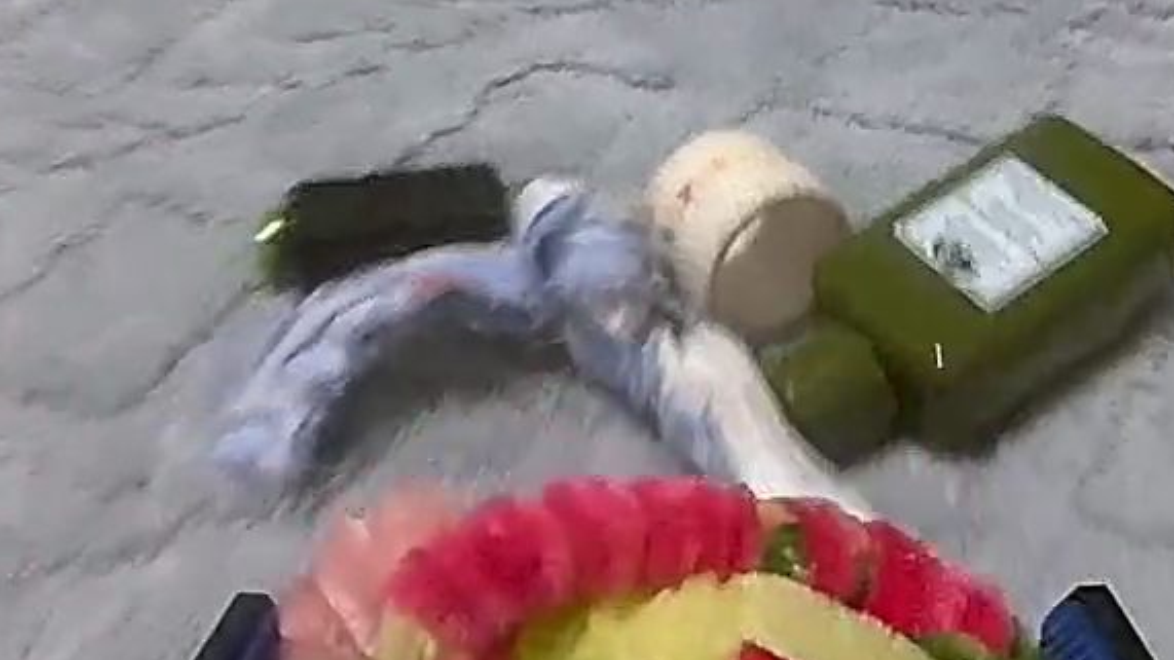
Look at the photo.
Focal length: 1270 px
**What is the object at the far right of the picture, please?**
It looks like a dark green bottle with a pale label.

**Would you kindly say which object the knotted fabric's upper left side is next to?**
A dark, roughly rectangular object

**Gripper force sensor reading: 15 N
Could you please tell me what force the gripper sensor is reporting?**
15 N

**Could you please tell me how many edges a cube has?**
Twelve edges

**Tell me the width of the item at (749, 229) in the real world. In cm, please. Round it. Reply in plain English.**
The real-world width of the item at (749, 229) is close to 4 cm.

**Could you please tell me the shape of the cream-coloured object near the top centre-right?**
It is roughly cylindrical, with a flat round end.

